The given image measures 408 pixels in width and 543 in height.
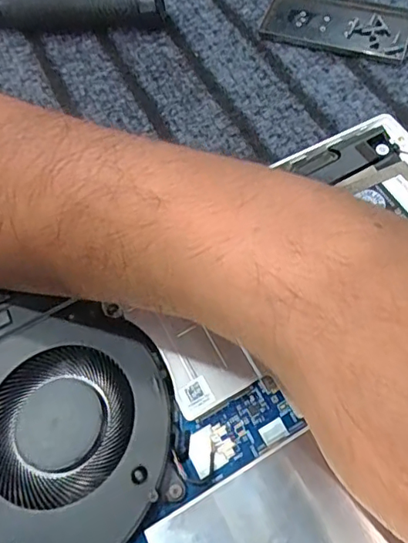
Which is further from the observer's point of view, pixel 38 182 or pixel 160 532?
pixel 160 532

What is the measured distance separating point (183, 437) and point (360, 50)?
8.40 inches

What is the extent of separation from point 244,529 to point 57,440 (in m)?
0.065

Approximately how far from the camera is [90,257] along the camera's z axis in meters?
0.127

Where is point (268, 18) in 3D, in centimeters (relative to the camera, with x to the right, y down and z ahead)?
(3.6, -14.5, 28.3)

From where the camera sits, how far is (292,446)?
0.538 feet

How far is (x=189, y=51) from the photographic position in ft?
0.912

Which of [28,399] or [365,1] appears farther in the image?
[365,1]

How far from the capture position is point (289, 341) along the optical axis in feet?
0.336

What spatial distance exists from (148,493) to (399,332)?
0.102 meters

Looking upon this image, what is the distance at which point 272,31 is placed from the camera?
27.7 centimetres

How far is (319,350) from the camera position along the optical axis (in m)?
0.100

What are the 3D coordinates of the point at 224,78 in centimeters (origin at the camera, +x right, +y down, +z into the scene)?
(1.0, -10.2, 26.6)

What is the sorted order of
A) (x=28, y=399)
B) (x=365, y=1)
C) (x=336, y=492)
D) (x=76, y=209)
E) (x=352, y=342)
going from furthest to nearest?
(x=365, y=1) → (x=28, y=399) → (x=336, y=492) → (x=76, y=209) → (x=352, y=342)

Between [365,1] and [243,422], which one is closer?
[243,422]

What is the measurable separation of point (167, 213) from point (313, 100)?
0.560 ft

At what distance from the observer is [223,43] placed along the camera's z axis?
0.917 ft

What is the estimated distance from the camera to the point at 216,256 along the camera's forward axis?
0.106 metres

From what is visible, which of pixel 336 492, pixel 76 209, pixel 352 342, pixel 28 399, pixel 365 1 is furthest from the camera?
pixel 365 1

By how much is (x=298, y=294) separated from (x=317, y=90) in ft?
0.620

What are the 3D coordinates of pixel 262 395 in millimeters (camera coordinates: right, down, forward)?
(20, 41, 178)

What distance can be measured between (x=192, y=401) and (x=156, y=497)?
0.029m

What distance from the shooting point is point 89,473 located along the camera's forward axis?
0.171m
